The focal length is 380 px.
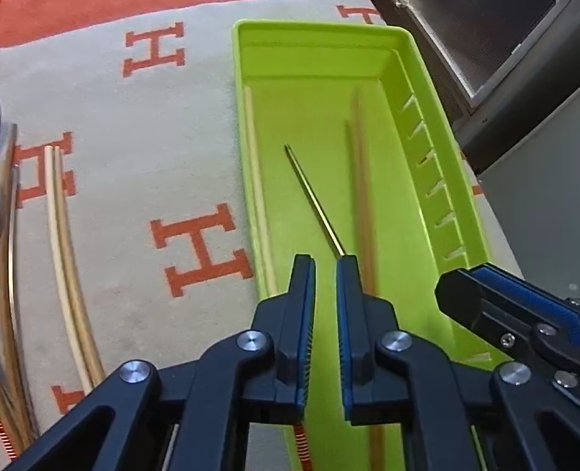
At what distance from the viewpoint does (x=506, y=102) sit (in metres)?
0.528

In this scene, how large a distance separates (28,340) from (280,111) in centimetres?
21.2

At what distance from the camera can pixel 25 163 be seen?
20.1 centimetres

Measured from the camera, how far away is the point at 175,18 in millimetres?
252

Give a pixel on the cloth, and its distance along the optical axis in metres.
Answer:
(139, 158), 0.216 metres

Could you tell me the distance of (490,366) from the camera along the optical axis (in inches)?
7.06

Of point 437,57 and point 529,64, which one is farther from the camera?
point 437,57

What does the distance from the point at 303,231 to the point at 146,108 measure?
0.419 feet

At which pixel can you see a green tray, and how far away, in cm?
(403, 63), 22.9 cm

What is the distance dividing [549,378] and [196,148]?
21.2 cm

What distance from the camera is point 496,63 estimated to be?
496 millimetres

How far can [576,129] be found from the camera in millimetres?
419

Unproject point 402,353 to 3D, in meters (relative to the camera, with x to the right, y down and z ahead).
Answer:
(0.024, 0.027, 0.080)

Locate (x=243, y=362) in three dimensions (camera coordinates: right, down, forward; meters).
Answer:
(-0.011, 0.028, 0.081)

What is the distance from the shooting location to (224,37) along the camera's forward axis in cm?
25.3

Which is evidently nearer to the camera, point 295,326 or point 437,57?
point 295,326

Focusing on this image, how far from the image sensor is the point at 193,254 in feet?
0.673

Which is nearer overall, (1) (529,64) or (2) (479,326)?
(2) (479,326)

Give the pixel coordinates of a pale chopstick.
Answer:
(257, 181)

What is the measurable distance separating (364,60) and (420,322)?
0.582 feet
